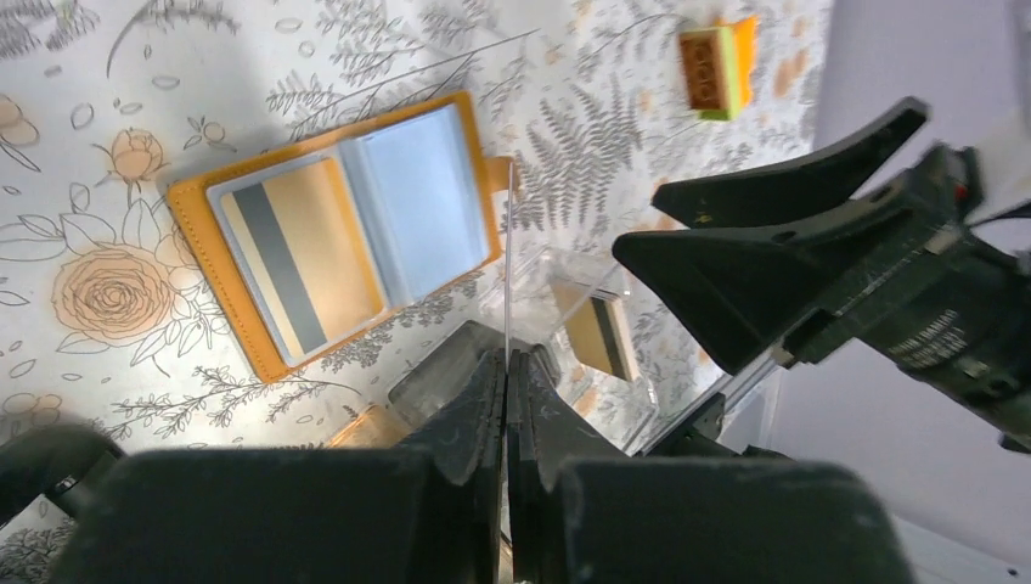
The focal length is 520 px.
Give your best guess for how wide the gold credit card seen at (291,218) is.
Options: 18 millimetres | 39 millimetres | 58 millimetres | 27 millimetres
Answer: 58 millimetres
